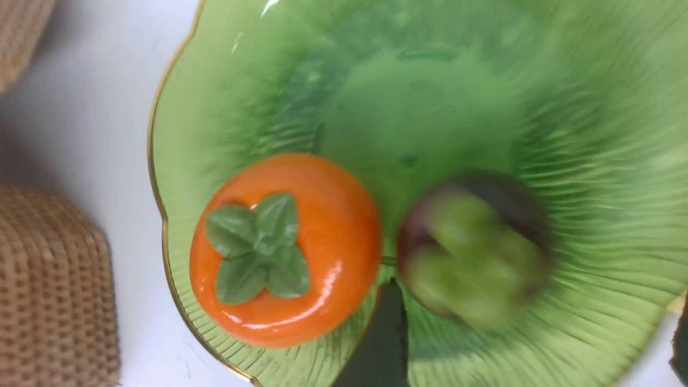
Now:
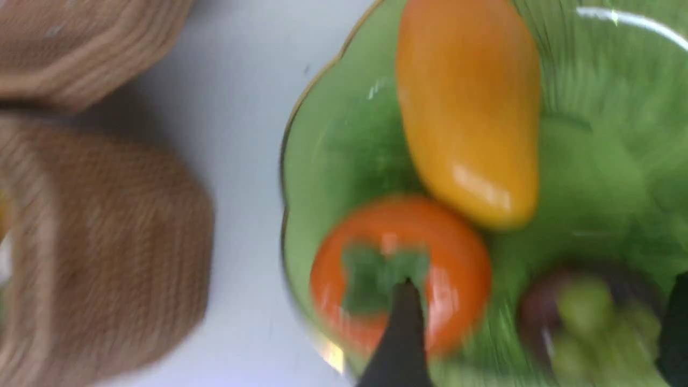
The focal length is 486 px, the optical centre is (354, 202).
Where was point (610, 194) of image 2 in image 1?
[489, 118]
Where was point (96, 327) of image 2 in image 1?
out of view
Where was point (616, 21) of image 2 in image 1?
out of view
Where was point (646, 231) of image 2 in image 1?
[533, 146]
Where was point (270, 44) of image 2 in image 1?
[138, 54]
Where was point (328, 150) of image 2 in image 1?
[201, 138]
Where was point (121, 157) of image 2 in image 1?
out of view
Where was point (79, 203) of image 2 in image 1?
out of view
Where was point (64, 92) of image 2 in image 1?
out of view
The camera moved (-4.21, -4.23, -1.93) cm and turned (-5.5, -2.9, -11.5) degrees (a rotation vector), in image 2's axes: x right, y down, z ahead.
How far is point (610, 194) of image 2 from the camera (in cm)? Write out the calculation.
Match in image 1: (489, 118)
Lens distortion: small
Without the rotation = (489, 118) rotated by (5.5, 2.9, 11.5) degrees = (538, 100)
Disparity in y = 100 − 194 = -94 px
Pixels from centre = 100 − 202 = -102 px
Depth = (focal length × move down − pixels from centre × move ahead) / disparity = (486 × (-4.23) − (-102) × (-1.93)) / (-94) = (-2055.78 − 196.86) / (-94) = -2252.64 / (-94) = 24.0 cm
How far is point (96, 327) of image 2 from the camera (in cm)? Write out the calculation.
Match in image 1: out of view, so can't triangulate
Depth by eye ≈ 25.5 cm
